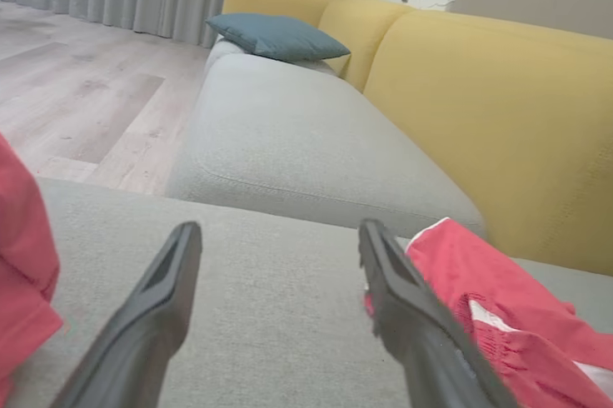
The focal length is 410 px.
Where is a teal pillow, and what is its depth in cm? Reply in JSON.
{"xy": [275, 37], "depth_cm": 161.7}
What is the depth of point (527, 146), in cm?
72.2
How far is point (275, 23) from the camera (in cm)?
173.8
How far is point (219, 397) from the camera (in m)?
0.240
